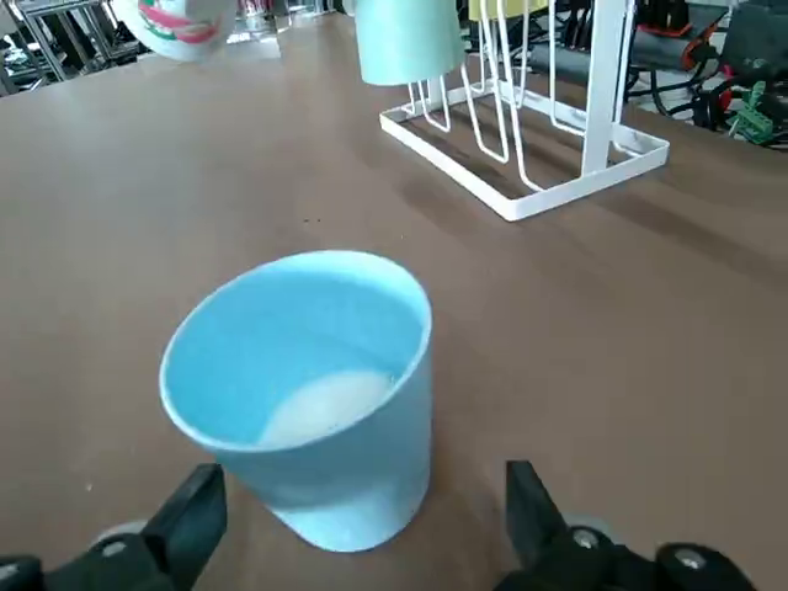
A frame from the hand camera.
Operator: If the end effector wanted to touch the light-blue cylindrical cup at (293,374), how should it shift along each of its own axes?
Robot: Left 3.0 centimetres; up 2.2 centimetres; forward 2.8 centimetres.
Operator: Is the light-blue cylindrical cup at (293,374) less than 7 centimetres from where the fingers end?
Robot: Yes.
